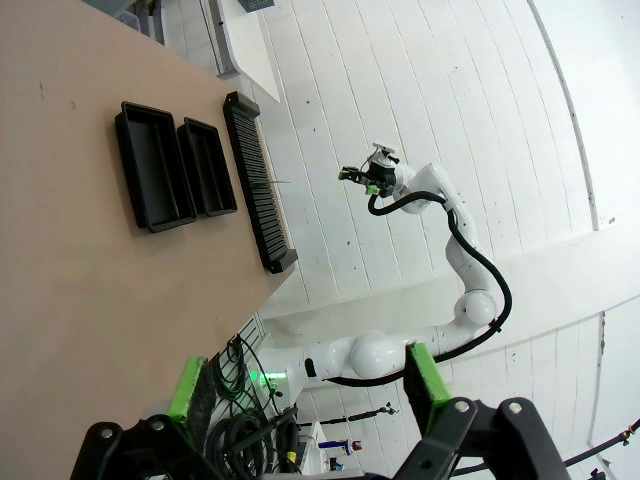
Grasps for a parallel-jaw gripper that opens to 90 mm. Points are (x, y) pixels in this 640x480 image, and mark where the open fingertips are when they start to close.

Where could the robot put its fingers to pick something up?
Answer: [[172, 211], [182, 236]]

